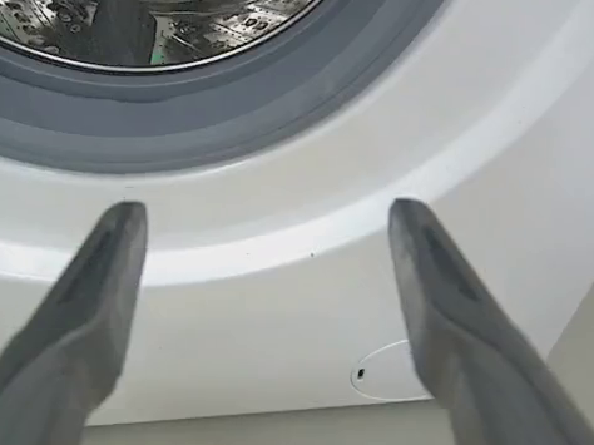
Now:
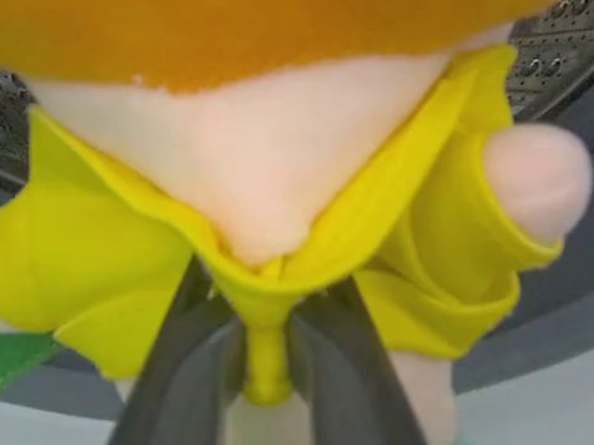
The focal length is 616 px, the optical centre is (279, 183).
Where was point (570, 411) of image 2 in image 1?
[372, 123]
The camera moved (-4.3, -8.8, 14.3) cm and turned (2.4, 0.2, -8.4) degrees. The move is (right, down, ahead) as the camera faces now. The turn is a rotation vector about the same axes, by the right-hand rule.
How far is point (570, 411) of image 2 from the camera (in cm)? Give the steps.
Same point in image 1: (372, 123)
Lens distortion: small
Corrected for the turn = (372, 123) rotated by (-2.4, -0.2, 8.4) degrees = (375, 163)
Shift in y = 163 − 411 = -248 px
Pixels from centre = 163 − 183 = -20 px
Depth = (focal length × move down − pixels from centre × move ahead) / shift = (616 × (-8.8) − (-20) × 14.3) / (-248) = (-5420.8 − (-286)) / (-248) = -5134.8 / (-248) = 20.7 cm
